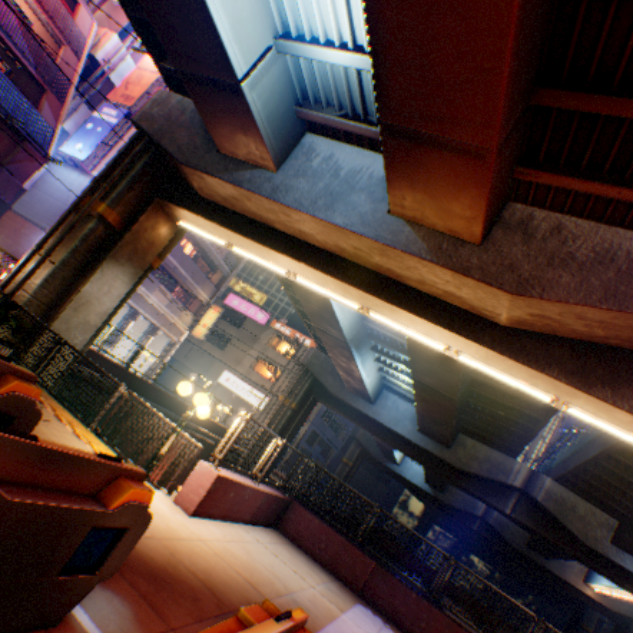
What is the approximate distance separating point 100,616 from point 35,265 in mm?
11719

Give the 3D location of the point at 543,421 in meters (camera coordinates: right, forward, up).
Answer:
(9.76, 20.37, -4.56)

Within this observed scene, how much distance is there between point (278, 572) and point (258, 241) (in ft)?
27.0

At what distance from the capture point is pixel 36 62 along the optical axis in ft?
75.3

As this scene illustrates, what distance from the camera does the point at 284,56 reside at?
410 inches

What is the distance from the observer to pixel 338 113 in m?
11.1

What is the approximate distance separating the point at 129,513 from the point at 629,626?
5748cm

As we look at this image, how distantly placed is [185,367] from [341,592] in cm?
4695

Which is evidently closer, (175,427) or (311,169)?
(175,427)

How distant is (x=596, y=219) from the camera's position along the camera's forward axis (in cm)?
989

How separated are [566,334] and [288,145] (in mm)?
7856

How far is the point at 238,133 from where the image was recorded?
37.5 feet

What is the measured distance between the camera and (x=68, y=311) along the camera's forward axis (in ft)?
44.2

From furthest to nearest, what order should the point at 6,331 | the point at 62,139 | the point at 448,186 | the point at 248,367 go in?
1. the point at 248,367
2. the point at 62,139
3. the point at 6,331
4. the point at 448,186

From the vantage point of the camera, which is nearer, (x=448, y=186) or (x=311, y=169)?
(x=448, y=186)

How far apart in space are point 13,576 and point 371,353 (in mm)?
23510

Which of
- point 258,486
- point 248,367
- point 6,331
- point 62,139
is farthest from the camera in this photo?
point 248,367

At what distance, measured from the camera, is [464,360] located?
36.3ft

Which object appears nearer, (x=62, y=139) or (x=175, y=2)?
(x=175, y=2)

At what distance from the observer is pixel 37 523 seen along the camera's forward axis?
2.75 meters

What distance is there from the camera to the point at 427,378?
64.0ft

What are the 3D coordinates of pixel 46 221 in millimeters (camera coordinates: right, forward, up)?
(-16299, 26775, 5739)

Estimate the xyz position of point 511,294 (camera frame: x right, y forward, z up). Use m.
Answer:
(3.71, 9.02, 0.42)
